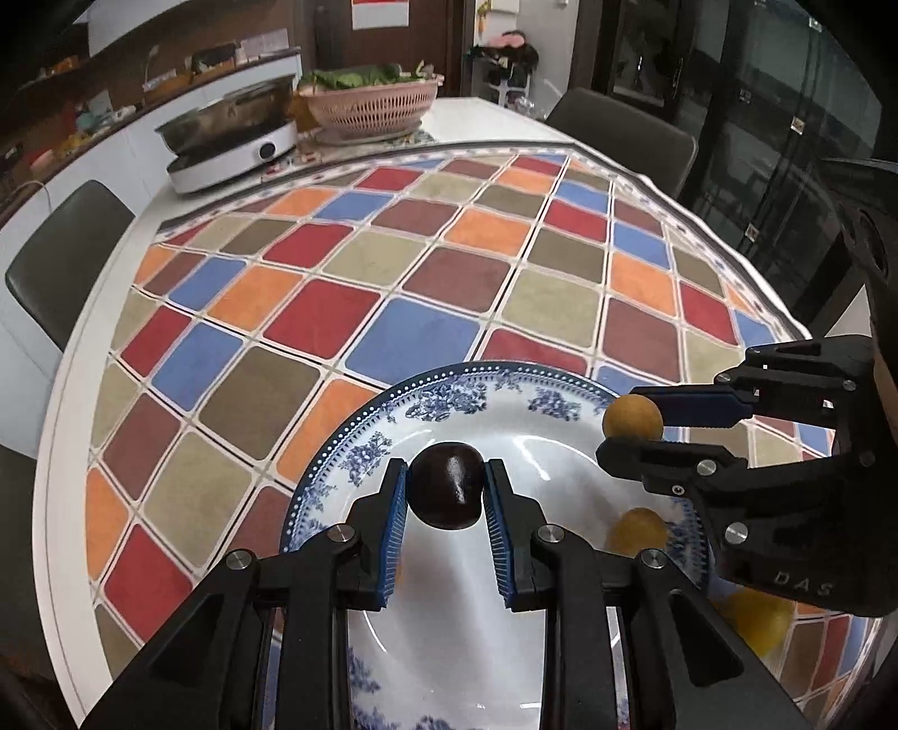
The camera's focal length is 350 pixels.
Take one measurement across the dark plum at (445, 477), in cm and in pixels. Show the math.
Real span ≈ 3.0 cm
Edge pixels: (443, 530), (447, 442)
Span in the image = √((447 − 443)² + (530 − 442)²) = 88 px
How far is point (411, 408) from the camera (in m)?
0.180
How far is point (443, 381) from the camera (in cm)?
18.8
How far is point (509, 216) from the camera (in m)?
0.316
